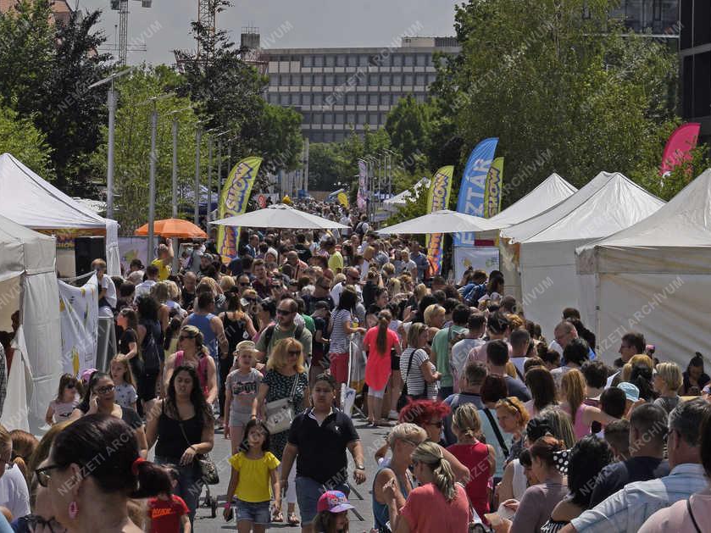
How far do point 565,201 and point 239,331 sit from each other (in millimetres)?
9586

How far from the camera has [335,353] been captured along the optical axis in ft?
49.7

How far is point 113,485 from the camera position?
335cm

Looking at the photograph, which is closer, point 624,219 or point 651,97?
point 624,219

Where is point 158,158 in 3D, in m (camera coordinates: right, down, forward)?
(-8.30, -4.56, 50.43)

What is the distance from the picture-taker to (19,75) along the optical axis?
49.3 m

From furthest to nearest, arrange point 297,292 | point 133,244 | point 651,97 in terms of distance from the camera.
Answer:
point 651,97 → point 133,244 → point 297,292

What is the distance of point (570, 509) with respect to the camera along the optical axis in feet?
17.9

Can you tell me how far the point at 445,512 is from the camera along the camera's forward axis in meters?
6.23

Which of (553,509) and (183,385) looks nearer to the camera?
(553,509)

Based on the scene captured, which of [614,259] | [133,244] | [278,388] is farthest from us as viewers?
[133,244]

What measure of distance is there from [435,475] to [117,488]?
3171 mm

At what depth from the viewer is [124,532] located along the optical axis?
11.1 feet

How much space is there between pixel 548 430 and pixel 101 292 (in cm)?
982

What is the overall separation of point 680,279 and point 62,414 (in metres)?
8.02

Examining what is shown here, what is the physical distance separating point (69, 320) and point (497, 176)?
1780cm

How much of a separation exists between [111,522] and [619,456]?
334 centimetres

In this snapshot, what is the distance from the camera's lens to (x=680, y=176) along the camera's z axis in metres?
29.7

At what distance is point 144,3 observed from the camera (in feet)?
166

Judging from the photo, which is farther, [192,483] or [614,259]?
[614,259]

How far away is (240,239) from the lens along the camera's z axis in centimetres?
2980

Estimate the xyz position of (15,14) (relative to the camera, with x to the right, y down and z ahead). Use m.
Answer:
(-16.75, -12.41, 59.08)

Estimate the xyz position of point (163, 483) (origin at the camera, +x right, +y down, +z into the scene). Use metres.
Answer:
(-0.69, 0.78, 4.30)
